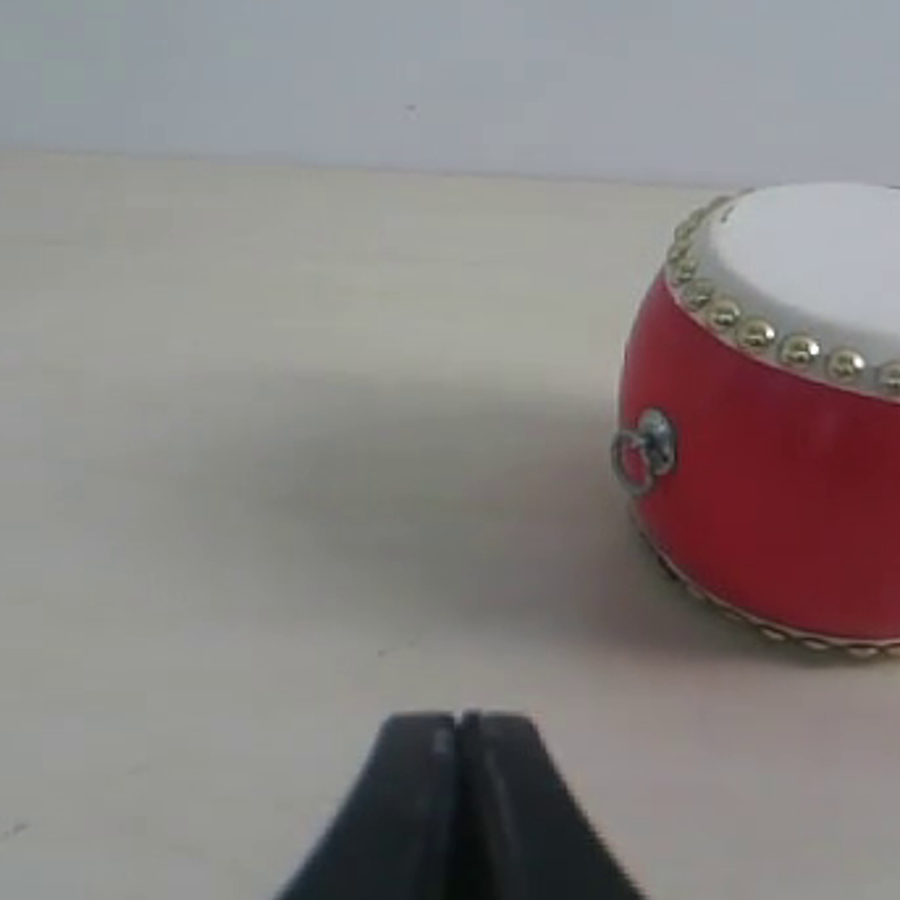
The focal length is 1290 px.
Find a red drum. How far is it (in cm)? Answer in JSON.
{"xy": [861, 389], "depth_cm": 33.2}
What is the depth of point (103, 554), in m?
0.42
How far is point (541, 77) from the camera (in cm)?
66.0
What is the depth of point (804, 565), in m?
0.36
